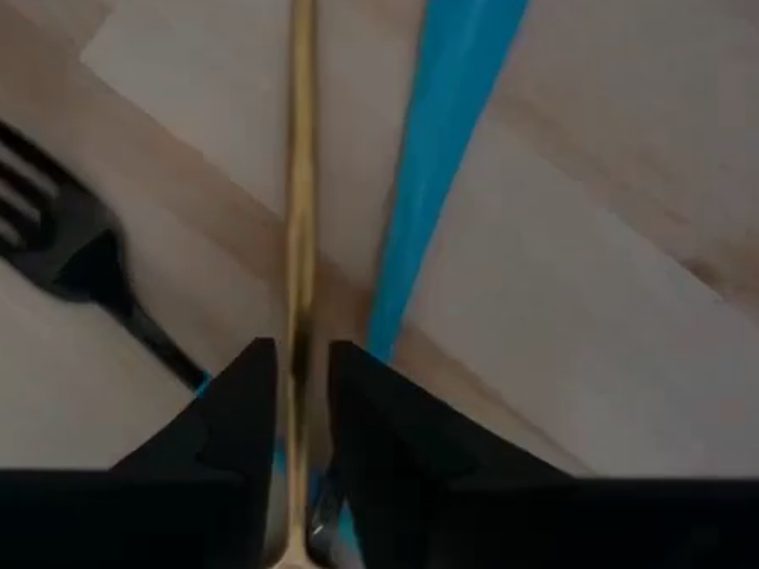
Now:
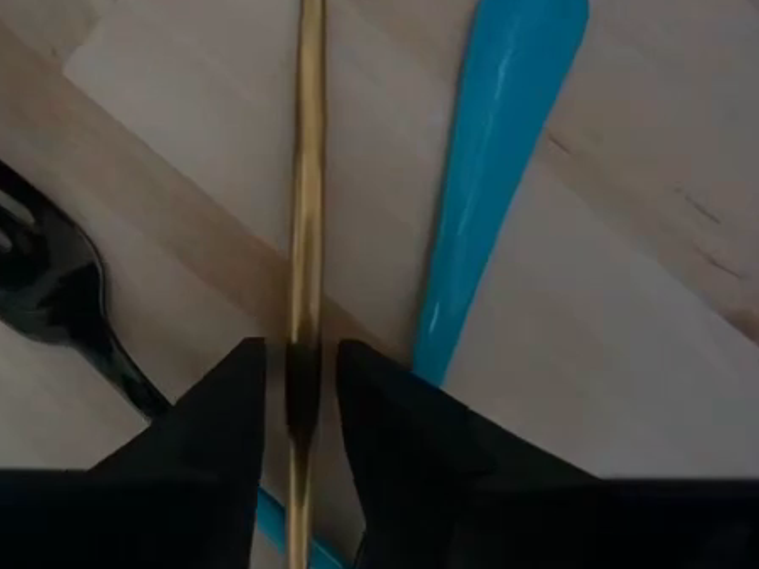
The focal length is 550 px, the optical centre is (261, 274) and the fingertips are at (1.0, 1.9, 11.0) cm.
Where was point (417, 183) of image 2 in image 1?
[389, 143]
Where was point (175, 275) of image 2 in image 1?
[185, 237]
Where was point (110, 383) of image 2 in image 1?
[132, 337]
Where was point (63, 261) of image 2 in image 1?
[84, 229]
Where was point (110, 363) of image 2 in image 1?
[131, 321]
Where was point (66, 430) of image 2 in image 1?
[93, 381]
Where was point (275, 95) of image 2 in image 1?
[268, 75]
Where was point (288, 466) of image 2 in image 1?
[287, 403]
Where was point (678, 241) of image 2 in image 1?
[636, 196]
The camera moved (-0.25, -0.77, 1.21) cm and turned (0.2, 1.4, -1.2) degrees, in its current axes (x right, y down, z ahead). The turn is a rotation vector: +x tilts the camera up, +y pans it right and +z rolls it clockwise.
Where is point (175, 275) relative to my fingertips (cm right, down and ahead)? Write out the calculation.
Match in image 1: (185, 237)
Lens distortion: small
Without the rotation = (185, 237) rotated by (-0.2, -1.4, 1.2) degrees = (172, 237)
Shift in y = 237 − 275 = -38 px
Pixels from centre = 237 − 274 = -37 px
Depth = (focal length × move down − pixels from centre × move ahead) ÷ shift = (550 × (-0.77) − (-37) × 1.21) ÷ (-38) = (-423.5 − (-44.77)) ÷ (-38) = -378.73 ÷ (-38) = 10.0 cm
Right of the camera = (x − centre x) × depth ÷ focal length = (175 − 261) × 10.0 ÷ 550 = -1.6 cm
Down from the camera = (y − centre y) × depth ÷ focal length = (275 − 274) × 10.0 ÷ 550 = 0.0 cm
Offset = (right, down, depth) − fingertips = (-1.6, 0.0, 10.0) − (1.0, 1.9, 11.0) = (-2.6, -1.9, -1.0) cm
Between the fingers? no
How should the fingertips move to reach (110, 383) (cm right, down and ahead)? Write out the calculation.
Match in image 1: (132, 337)
Lens distortion: small
Without the rotation = (132, 337) rotated by (-0.2, -1.4, 1.2) degrees = (116, 336)
Shift in y = 336 − 383 = -47 px
Pixels from centre = 336 − 274 = 62 px
Depth = (focal length × move down − pixels from centre × move ahead) ÷ shift = (550 × (-0.77) − 62 × 1.21) ÷ (-47) = (-423.5 − 75.02) ÷ (-47) = -498.52 ÷ (-47) = 10.6 cm
Right of the camera = (x − centre x) × depth ÷ focal length = (110 − 261) × 10.6 ÷ 550 = -2.9 cm
Down from the camera = (y − centre y) × depth ÷ focal length = (383 − 274) × 10.6 ÷ 550 = 2.1 cm
Offset = (right, down, depth) − fingertips = (-2.9, 2.1, 10.6) − (1.0, 1.9, 11.0) = (-3.9, 0.2, -0.4) cm
Between the fingers? maybe
